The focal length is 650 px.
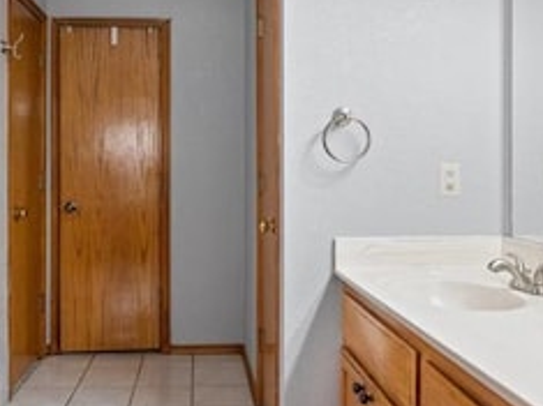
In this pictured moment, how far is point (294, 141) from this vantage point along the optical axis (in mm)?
2187

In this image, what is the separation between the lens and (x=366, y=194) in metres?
2.22

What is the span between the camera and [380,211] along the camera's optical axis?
2223 mm

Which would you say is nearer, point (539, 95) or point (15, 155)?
point (539, 95)

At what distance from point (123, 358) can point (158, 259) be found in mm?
654

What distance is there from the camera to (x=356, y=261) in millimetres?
2201

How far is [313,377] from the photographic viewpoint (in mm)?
2205

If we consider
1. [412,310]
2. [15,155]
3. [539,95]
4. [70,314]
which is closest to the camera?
[412,310]

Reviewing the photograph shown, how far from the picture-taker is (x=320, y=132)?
7.20 feet

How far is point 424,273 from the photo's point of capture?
211 centimetres

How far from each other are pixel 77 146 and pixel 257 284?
1641 mm

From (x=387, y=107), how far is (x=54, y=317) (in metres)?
2.67

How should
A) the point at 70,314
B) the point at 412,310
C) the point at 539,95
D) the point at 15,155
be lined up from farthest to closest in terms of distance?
the point at 70,314
the point at 15,155
the point at 539,95
the point at 412,310

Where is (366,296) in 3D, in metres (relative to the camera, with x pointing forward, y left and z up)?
(1.79, -0.25, -0.26)

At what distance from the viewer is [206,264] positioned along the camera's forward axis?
4.08m

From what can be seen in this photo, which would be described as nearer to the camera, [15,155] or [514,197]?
[514,197]

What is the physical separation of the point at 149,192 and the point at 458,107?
2.29 metres

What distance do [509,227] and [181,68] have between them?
2474 mm

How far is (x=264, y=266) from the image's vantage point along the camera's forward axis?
110 inches

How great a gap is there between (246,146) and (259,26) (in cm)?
93

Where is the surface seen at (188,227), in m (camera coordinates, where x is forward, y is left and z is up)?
(4.08, 0.54, -0.16)

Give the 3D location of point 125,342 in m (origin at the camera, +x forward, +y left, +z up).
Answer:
(4.01, 0.94, -0.89)
